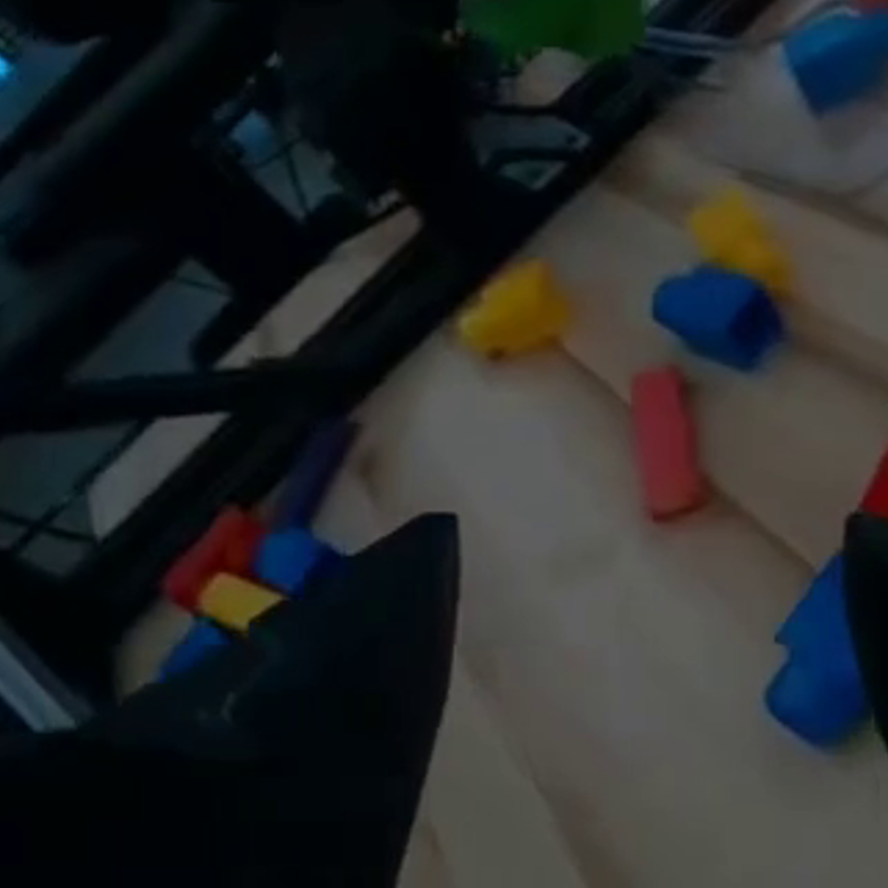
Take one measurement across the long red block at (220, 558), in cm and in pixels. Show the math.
Physical size ≈ 6.1 cm
Edge pixels: (180, 604), (256, 520)
Apparent size = √((256 − 180)² + (604 − 520)²) = 113 px
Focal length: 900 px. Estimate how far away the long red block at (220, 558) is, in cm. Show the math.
Distance = focal length × physical size / apparent size = 900 × 6.1 / 113 = 48.6 cm
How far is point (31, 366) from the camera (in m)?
0.806
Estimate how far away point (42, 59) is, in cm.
86.4
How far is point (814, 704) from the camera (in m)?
0.289
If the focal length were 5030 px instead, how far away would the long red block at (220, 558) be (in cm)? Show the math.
Distance = focal length × physical size / apparent size = 5030 × 6.1 / 113 = 271.5 cm
